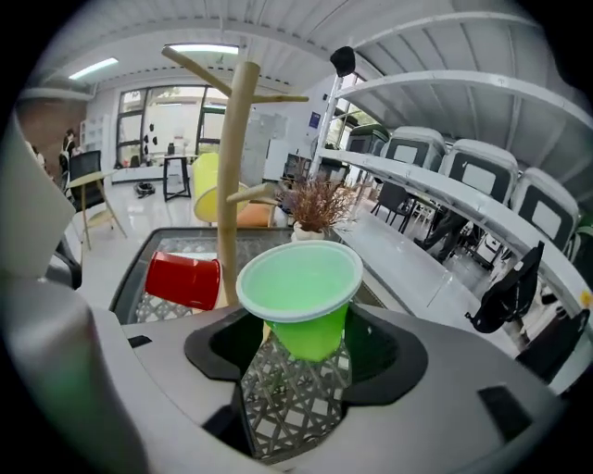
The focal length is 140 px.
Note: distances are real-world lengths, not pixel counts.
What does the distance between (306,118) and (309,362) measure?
14.777 feet

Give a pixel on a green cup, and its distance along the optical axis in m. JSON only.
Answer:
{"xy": [301, 287], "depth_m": 0.097}

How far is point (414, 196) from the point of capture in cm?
167.4

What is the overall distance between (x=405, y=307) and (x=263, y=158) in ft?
12.54

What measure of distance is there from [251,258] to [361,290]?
32.7 centimetres

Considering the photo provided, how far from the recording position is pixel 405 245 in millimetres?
776

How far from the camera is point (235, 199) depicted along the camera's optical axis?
4.35 inches

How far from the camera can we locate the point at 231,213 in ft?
0.42

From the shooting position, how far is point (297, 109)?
2906 millimetres

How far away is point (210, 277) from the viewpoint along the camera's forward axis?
0.13 m

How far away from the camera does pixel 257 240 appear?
45.7cm

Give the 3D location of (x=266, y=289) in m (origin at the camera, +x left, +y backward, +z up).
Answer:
(0.025, -0.090, -0.036)

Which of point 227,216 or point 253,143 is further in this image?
point 253,143

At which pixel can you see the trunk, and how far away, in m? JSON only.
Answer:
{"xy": [232, 167], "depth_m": 0.107}

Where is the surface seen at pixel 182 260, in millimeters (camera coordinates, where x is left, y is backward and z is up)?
(132, -123, -27)

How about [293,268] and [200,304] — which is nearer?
[293,268]

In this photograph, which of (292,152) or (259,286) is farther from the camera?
(292,152)

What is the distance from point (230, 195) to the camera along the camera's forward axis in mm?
118

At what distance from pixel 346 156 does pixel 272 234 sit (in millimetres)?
544
